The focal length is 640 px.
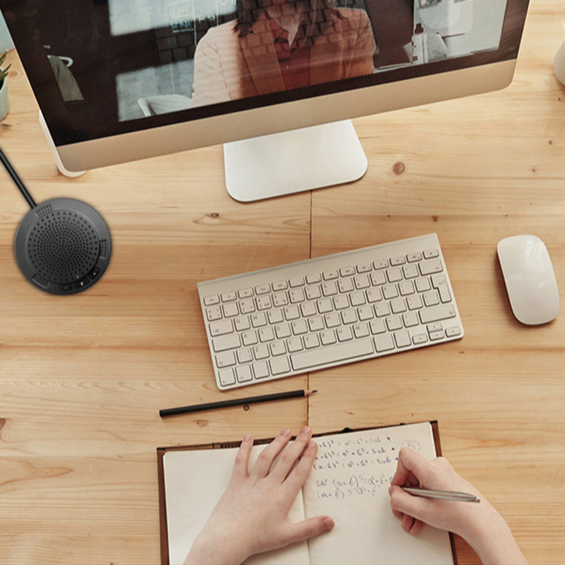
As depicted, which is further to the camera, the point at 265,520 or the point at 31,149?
the point at 31,149

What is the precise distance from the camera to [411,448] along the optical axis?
2.51 feet

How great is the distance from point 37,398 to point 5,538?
16 centimetres

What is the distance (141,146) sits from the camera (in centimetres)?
75

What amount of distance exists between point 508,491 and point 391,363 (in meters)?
0.20

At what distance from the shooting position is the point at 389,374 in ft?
2.64

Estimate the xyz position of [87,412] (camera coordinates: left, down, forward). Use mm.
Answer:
(241, 161, 794)

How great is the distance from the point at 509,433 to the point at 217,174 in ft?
1.68

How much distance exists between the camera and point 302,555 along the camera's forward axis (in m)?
0.73

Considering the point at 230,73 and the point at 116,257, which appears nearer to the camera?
the point at 230,73

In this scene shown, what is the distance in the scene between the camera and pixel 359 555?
72 centimetres

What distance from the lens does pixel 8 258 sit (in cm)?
86

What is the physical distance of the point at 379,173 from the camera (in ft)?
2.97

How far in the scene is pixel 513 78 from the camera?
952mm

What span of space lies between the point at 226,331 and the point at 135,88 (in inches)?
12.0

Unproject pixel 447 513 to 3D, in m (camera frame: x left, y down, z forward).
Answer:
(-0.18, 0.26, 0.72)

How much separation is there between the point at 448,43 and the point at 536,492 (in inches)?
21.0

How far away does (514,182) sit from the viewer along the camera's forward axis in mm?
897

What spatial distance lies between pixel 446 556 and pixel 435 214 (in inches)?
17.0

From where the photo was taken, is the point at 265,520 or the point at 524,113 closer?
the point at 265,520

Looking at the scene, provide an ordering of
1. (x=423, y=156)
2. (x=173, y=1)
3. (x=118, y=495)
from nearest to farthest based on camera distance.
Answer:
(x=173, y=1) → (x=118, y=495) → (x=423, y=156)

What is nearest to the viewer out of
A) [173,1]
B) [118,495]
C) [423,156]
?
[173,1]

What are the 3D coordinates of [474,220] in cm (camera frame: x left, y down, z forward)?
(-26, -9, 88)
